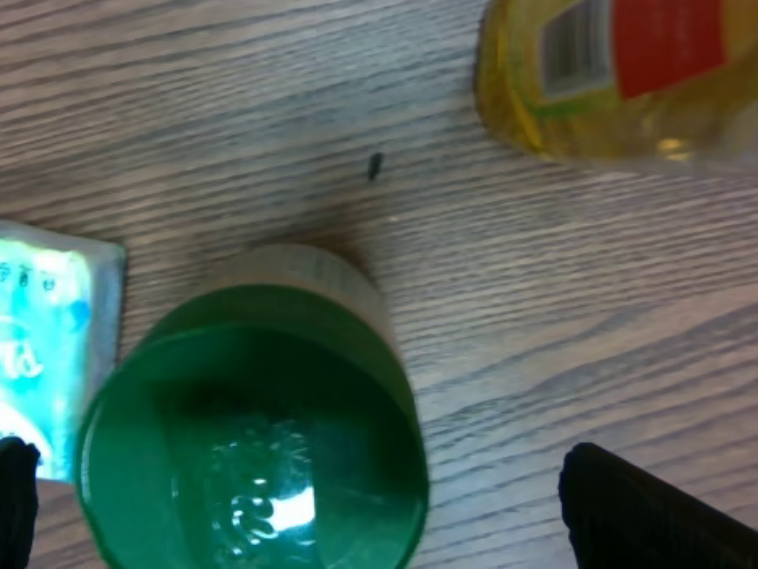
Q1. If you kept only the pixel columns with index below width / 2, would the yellow bottle at <637, 75> still be visible?
A1. No

Q2. From the camera's view, a person staring at the green-lidded jar at <253, 466> hears 'look at the yellow bottle at <637, 75>'. Which way do they turn, right or left?
A2. Right

